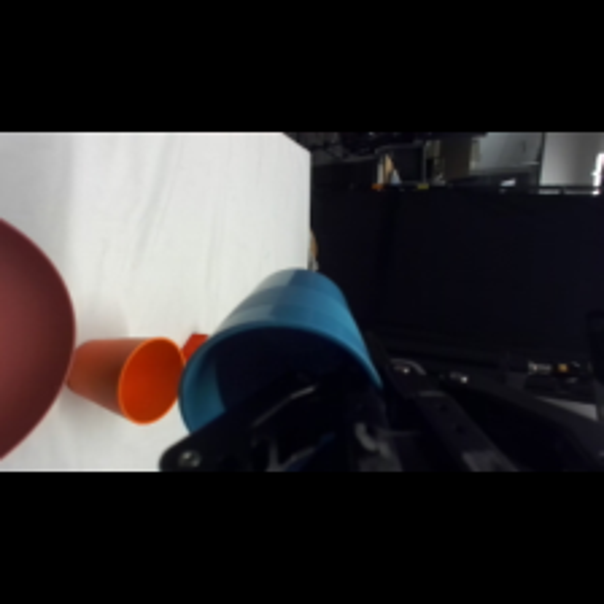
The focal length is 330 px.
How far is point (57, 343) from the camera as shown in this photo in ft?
0.793

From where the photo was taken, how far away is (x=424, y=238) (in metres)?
1.196

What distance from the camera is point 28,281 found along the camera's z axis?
23.1cm

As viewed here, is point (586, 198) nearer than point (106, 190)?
No

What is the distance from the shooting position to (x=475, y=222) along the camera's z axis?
113.7 centimetres

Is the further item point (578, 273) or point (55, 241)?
point (578, 273)

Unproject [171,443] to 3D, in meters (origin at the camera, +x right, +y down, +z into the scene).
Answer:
(-0.169, 0.177, 0.419)

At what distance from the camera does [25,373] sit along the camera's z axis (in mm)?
239

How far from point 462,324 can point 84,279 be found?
1.175m

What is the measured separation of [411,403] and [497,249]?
4.036ft

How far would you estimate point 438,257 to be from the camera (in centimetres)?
118.6

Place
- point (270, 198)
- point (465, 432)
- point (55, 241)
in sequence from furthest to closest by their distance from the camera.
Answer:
point (270, 198), point (55, 241), point (465, 432)

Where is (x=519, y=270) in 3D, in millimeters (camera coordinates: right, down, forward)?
(734, -120, 1109)

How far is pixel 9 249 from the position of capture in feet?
0.709

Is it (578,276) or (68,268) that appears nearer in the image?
(68,268)

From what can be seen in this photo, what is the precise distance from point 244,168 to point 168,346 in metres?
0.336

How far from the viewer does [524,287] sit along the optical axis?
1108mm

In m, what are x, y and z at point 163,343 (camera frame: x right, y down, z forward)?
(-0.135, 0.037, 0.315)

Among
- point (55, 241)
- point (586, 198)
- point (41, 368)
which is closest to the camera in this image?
point (41, 368)

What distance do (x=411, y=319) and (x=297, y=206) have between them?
2.378ft

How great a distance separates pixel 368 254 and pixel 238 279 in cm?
84.2

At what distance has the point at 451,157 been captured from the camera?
2.783m

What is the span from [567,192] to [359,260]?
742 mm
